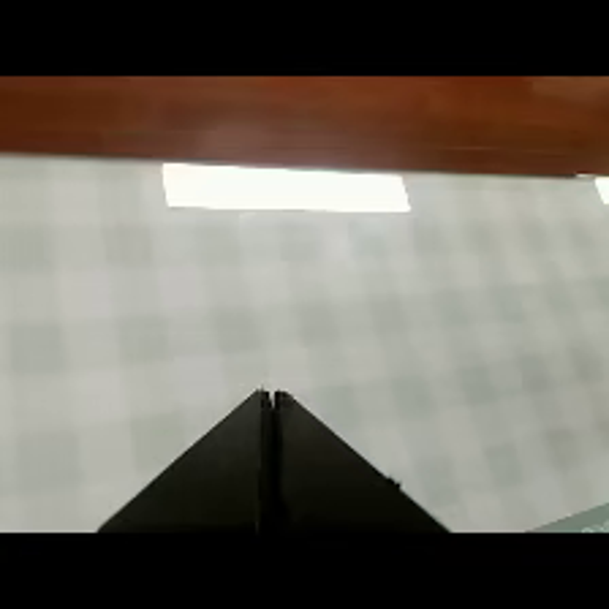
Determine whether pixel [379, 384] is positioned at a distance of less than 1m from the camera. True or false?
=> true
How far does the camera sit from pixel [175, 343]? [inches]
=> about 19.4in
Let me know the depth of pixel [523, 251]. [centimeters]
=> about 69.1cm
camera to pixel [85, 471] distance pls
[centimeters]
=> about 42.9cm
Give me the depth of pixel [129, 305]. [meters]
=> about 0.488m
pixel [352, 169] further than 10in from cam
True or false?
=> true
